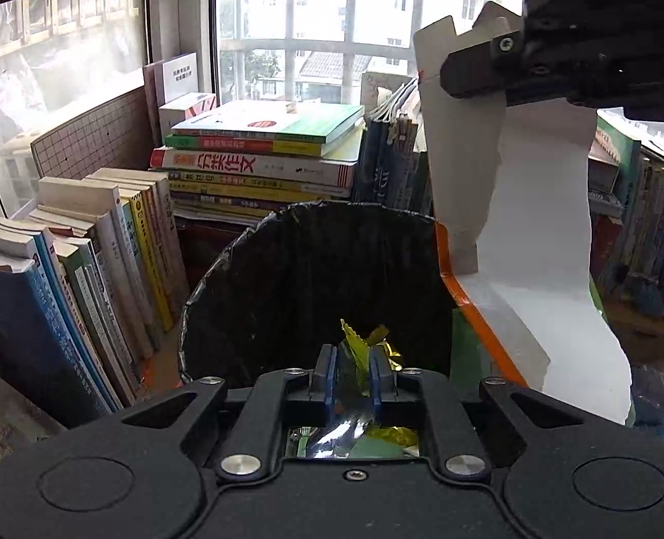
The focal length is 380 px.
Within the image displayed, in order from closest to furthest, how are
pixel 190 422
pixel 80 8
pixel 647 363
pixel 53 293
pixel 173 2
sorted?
pixel 190 422
pixel 53 293
pixel 80 8
pixel 647 363
pixel 173 2

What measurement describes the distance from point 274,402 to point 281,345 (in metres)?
0.279

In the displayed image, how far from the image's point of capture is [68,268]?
31.2cm

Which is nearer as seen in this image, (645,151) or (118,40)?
(645,151)

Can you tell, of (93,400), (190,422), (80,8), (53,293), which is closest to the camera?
(190,422)

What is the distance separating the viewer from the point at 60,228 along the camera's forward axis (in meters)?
0.346

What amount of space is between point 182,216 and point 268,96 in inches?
14.49

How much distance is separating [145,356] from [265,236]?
0.309 meters

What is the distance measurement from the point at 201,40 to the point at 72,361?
60.0 centimetres

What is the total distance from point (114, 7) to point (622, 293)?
0.952m

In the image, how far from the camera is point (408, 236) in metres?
0.355

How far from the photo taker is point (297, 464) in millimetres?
62

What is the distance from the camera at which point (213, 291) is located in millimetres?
255

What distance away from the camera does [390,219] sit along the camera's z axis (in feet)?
1.158

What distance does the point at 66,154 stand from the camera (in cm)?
46.1

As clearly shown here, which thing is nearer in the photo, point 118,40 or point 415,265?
point 415,265

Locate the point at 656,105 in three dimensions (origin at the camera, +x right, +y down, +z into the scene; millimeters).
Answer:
(109, -56, 85)

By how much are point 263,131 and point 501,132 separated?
374 millimetres

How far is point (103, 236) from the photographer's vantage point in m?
0.377

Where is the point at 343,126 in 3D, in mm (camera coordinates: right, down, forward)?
(14, -183, 466)

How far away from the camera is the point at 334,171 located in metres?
0.435

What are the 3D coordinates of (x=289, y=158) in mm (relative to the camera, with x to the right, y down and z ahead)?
(-52, -134, 445)

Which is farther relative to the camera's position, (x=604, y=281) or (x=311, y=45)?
(x=311, y=45)
